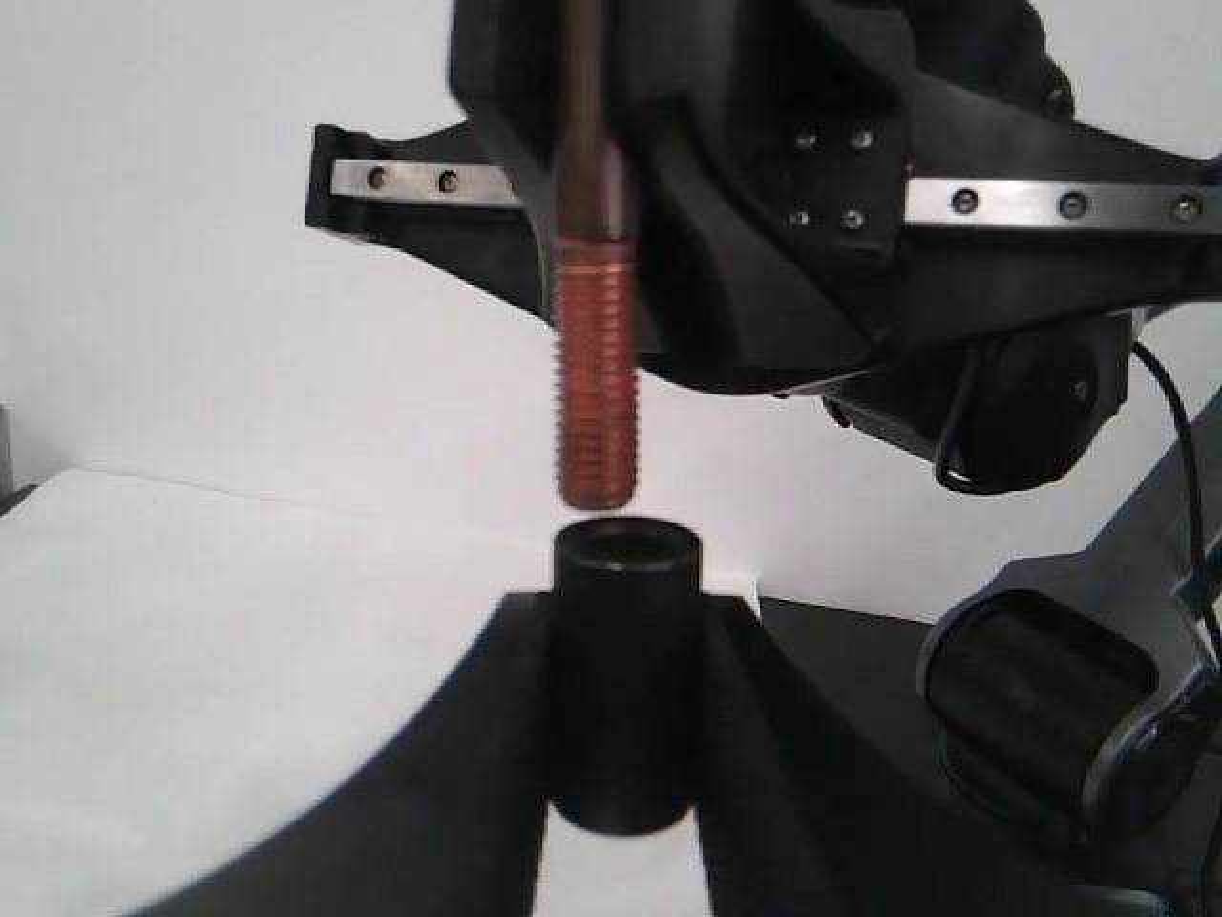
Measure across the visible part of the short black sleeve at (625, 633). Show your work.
Real span ≈ 3.6 cm
Edges: (620, 836), (629, 517)
Span in pixels = √((629 - 620)² + (836 - 517)²) = 319 px
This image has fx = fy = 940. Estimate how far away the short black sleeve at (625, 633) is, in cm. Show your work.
Distance = focal length · real span / span in pixels = 940 · 3.6 / 319 = 10.6 cm
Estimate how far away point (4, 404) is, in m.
0.72
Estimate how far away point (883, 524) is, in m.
0.70
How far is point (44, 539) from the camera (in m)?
0.67
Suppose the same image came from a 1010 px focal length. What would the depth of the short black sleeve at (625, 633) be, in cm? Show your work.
Distance = focal length · real span / span in pixels = 1010 · 3.6 / 319 = 11.4 cm
